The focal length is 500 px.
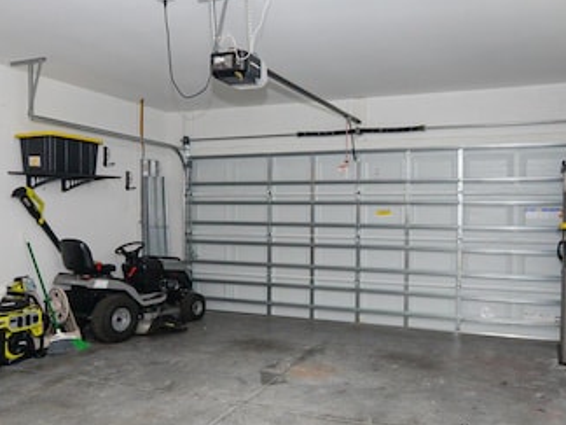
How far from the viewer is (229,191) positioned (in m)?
7.11

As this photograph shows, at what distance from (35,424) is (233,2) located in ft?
9.82

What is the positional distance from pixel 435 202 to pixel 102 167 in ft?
13.3

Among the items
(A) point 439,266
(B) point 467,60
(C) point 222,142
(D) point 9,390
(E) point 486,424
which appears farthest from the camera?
(C) point 222,142

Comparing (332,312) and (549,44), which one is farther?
(332,312)

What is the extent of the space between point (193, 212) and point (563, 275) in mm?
4860

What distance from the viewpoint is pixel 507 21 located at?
3.68 meters

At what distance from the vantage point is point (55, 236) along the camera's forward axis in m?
5.57

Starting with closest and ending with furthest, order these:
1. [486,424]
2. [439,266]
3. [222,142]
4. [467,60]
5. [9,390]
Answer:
[486,424], [9,390], [467,60], [439,266], [222,142]

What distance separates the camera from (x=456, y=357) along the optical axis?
4544 millimetres

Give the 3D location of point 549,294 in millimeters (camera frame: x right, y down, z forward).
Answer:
(2951, 910, 5300)

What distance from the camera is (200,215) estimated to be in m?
7.28

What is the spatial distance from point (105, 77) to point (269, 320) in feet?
11.1

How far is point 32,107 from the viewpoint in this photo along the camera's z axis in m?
5.36

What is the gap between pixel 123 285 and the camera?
531 cm

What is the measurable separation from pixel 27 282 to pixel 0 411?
2100mm

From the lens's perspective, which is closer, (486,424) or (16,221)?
(486,424)

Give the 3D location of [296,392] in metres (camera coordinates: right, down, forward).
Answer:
(0.11, 1.34, 3.65)

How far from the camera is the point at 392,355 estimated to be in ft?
15.2

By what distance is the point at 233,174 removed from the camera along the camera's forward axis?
7100 mm

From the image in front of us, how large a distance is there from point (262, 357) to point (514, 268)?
301cm

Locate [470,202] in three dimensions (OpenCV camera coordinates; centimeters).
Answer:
(218, -11, 567)
